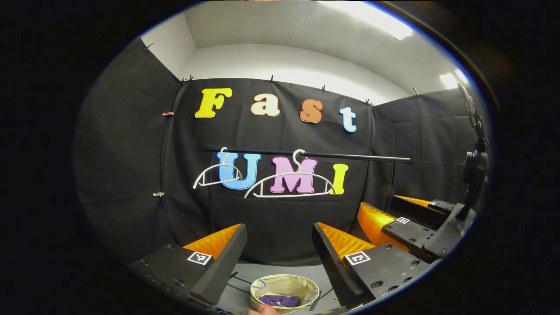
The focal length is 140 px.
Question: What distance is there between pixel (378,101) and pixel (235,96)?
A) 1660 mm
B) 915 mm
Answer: A

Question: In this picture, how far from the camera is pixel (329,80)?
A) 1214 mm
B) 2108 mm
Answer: A

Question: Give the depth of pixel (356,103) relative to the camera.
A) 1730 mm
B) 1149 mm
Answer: B

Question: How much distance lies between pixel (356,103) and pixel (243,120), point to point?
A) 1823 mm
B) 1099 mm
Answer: B

